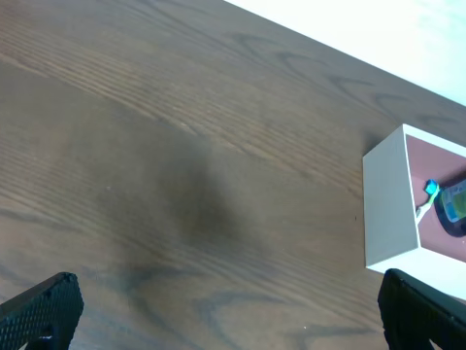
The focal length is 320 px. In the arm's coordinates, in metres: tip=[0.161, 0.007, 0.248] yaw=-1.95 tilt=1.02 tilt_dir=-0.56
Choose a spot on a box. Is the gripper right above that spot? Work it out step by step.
Box: at (419, 253)
Going straight down, the gripper lands at: (146, 339)
Offset right in the image ~ 0.287 m
Offset up in the image ~ 0.088 m
Image right, in the arm's axes = (cos(yaw), sin(yaw)) = (cos(-1.95), sin(-1.95)) = (-0.370, -0.929)
Image up, in the arm's axes = (-sin(yaw), cos(yaw)) = (0.929, -0.370)
Move = offset right * image right + offset up * image up = 0.287 * (-0.370, -0.929) + 0.088 * (0.929, -0.370) = (-0.024, -0.299) m
Target = tip + move = (0.161, 0.007) + (-0.024, -0.299) = (0.137, -0.292) m
Distance to move = sqrt((-0.024)**2 + (-0.299)**2) = 0.300 m
Lined up (within 0.02 m)? 0.300 >= 0.02, so no
